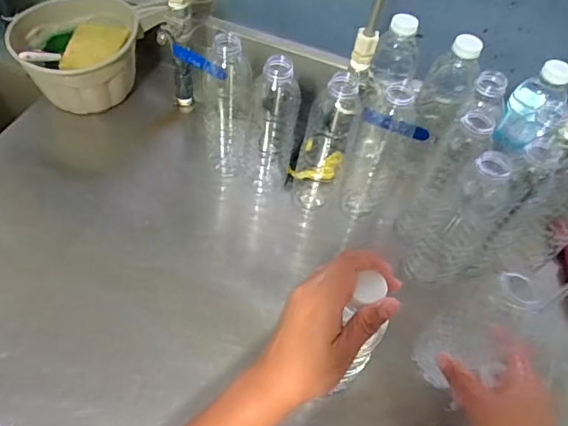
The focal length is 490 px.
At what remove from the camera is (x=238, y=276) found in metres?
0.612

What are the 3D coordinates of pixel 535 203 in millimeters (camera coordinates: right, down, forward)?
(307, -12, 609)

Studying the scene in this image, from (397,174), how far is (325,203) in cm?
10.4

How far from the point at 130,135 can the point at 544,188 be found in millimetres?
576

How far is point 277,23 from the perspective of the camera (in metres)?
0.795

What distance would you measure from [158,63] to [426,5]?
435 mm

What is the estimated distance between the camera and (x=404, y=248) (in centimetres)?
64.1

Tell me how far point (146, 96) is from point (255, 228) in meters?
0.289

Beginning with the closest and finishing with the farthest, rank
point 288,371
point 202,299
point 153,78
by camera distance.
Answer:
point 288,371
point 202,299
point 153,78

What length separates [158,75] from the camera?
0.819 m

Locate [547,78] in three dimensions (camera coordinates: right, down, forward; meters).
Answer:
(0.293, -0.150, 0.558)

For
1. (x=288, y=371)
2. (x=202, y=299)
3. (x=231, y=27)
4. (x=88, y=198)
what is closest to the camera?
(x=288, y=371)

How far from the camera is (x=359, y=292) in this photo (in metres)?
0.364

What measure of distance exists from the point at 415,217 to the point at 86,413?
43.6 cm

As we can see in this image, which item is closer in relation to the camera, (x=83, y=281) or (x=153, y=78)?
(x=83, y=281)

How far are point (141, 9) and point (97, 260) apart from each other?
37.3 cm

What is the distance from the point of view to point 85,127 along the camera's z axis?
0.731m

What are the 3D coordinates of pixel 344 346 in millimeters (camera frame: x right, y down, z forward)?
(43, 95, 348)

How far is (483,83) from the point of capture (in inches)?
21.41

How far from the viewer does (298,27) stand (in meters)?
0.793

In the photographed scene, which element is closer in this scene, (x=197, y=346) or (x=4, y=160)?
(x=197, y=346)

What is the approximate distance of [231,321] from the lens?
0.562 m
